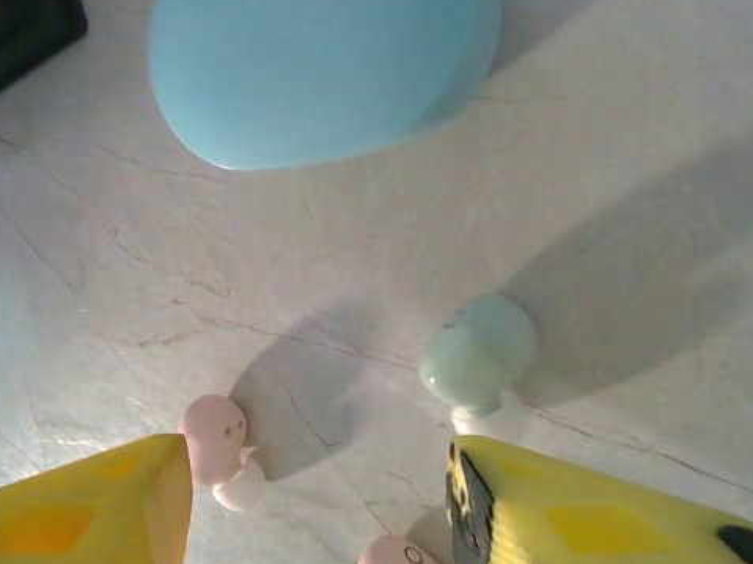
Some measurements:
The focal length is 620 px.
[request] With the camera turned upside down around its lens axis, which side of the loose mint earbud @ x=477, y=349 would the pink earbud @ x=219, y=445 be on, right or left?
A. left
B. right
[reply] B.
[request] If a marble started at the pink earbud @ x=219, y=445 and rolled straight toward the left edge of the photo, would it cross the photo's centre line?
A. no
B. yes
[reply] A.
